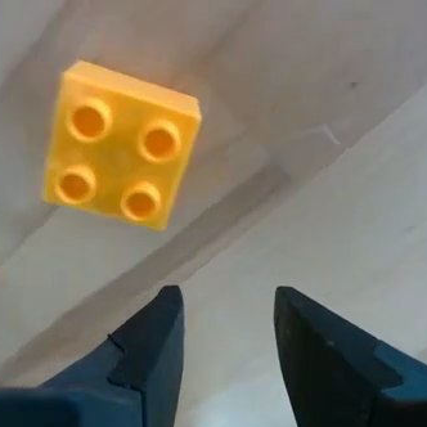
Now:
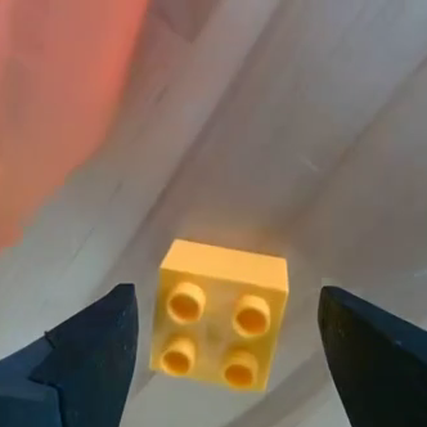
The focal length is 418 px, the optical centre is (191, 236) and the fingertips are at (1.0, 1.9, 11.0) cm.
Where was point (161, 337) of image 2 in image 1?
[59, 158]
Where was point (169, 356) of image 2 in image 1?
[66, 180]
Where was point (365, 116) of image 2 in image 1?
out of view
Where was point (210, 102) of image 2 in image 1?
out of view
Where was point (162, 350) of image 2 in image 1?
[59, 173]
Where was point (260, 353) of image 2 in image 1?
[166, 180]
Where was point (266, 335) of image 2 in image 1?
[174, 160]
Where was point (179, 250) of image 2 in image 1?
[85, 67]
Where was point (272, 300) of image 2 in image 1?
[183, 125]
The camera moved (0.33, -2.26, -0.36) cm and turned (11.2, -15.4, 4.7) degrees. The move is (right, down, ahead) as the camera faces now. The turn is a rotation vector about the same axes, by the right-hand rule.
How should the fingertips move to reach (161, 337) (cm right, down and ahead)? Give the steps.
Same point in image 1: (59, 158)
Lens distortion: small
With the camera's turn undone = (59, 158) rotated by (-11.2, 15.4, -4.7) degrees = (174, 249)
Parallax in y = 249 - 337 = -88 px
Pixels from centre = 249 - 236 = 13 px
Depth = (focal length * move down - pixels from centre * move ahead) / parallax = (418 * (-2.26) - 13 * (-0.36)) / (-88) = (-944.68 - (-4.68)) / (-88) = -940 / (-88) = 10.7 cm
Right of the camera = (x - centre x) * depth / focal length = (161 - 191) * 10.7 / 418 = -0.8 cm
Down from the camera = (y - centre y) * depth / focal length = (337 - 236) * 10.7 / 418 = 2.6 cm
Offset = (right, down, depth) - fingertips = (-0.8, 2.6, 10.7) - (1.0, 1.9, 11.0) = (-1.8, 0.7, -0.3) cm
Would closing now pinch that exact spot? yes
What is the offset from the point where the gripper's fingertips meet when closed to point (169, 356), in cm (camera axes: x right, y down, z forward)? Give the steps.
Same point in image 1: (66, 180)
Lens distortion: small
With the camera's turn undone = (66, 180) rotated by (-11.2, 15.4, -4.7) degrees = (182, 269)
Parallax in y = 269 - 356 = -87 px
Pixels from centre = 269 - 236 = 33 px
Depth = (focal length * move down - pixels from centre * move ahead) / parallax = (418 * (-2.26) - 33 * (-0.36)) / (-87) = (-944.68 - (-11.88)) / (-87) = -932.8 / (-87) = 10.7 cm
Right of the camera = (x - centre x) * depth / focal length = (169 - 191) * 10.7 / 418 = -0.6 cm
Down from the camera = (y - centre y) * depth / focal length = (356 - 236) * 10.7 / 418 = 3.1 cm
Offset = (right, down, depth) - fingertips = (-0.6, 3.1, 10.7) - (1.0, 1.9, 11.0) = (-1.6, 1.2, -0.3) cm
Would closing now pinch that exact spot? maybe
